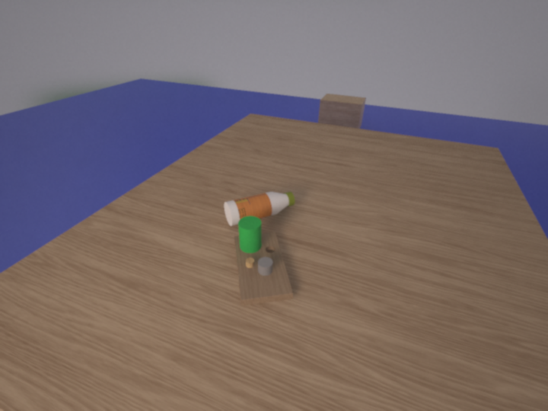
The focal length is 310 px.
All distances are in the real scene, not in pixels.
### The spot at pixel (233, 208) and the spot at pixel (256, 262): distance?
5 in

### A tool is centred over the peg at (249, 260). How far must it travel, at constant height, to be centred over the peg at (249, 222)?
2 in

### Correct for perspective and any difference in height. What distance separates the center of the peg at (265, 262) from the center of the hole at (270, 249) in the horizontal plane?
2 in

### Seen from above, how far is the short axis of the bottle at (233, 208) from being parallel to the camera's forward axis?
25 degrees

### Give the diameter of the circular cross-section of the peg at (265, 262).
1 in

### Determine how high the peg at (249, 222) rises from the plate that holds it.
2 in

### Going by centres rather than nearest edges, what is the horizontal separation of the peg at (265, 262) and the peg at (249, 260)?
1 in

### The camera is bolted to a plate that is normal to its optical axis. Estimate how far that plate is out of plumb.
33 degrees

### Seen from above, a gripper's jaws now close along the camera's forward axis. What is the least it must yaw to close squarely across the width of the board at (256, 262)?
80 degrees

